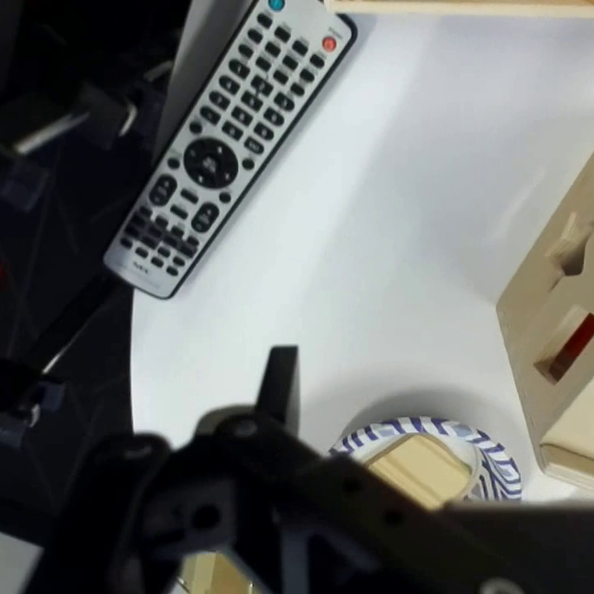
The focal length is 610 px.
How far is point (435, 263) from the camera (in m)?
0.38
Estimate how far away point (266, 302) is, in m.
0.40
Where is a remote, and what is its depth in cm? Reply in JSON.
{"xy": [292, 40], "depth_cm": 29.9}
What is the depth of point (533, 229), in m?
0.36
